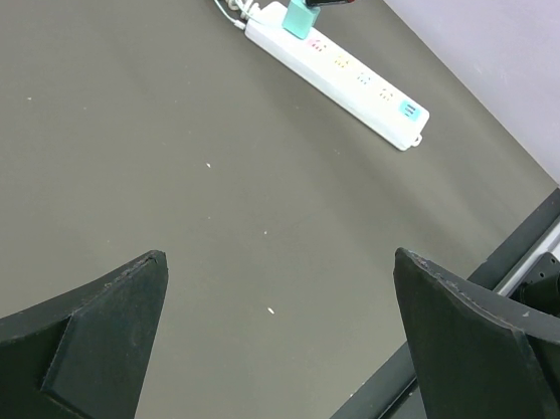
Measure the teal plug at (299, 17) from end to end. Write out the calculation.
Real size: about 4.6 cm
Endpoints: (291, 33), (306, 4)
Apparent size = sqrt((306 - 291)^2 + (33 - 4)^2) = 33 px
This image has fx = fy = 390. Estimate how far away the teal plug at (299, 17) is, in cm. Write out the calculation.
Depth = focal length * real size / apparent size = 390 * 4.6 / 33 = 54.4 cm
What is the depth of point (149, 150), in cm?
45.9
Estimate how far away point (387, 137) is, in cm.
57.3
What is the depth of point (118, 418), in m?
0.107
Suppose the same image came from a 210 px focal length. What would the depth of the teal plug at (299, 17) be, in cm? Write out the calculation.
Depth = focal length * real size / apparent size = 210 * 4.6 / 33 = 29.3 cm
